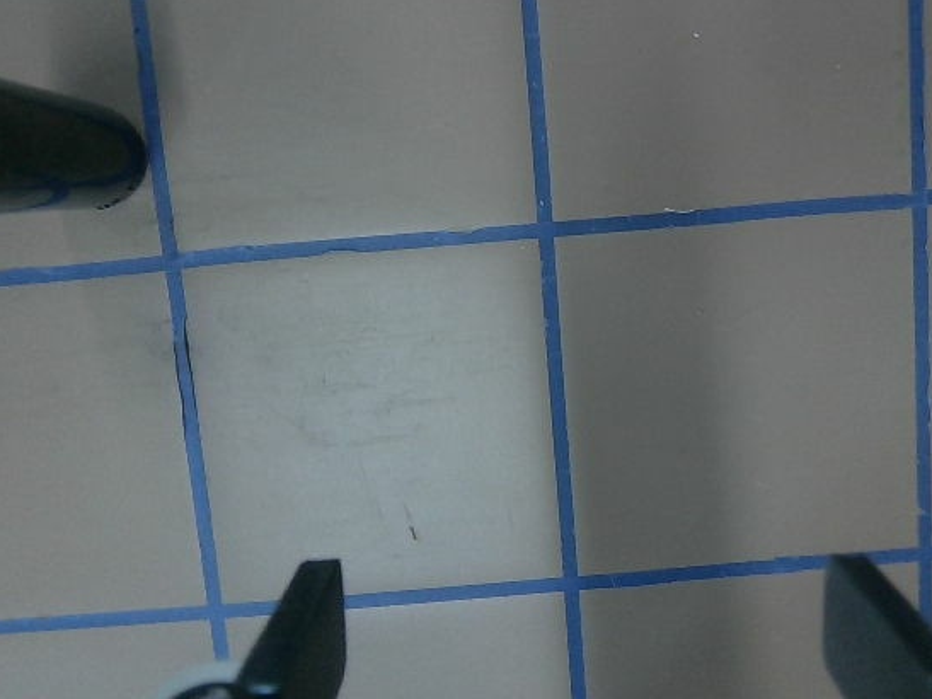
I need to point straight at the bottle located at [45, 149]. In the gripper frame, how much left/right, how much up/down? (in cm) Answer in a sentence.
Aligning the claw with the bottle located at [45, 149] in the gripper frame takes 24.8 centimetres left and 10.4 centimetres up.

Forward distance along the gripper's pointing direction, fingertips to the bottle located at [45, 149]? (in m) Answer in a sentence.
The along-axis distance from the fingertips to the bottle located at [45, 149] works out to 0.243 metres.

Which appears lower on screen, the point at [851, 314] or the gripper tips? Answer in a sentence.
In the camera image, the gripper tips appear lower than the point at [851, 314].

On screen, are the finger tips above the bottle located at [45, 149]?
No.

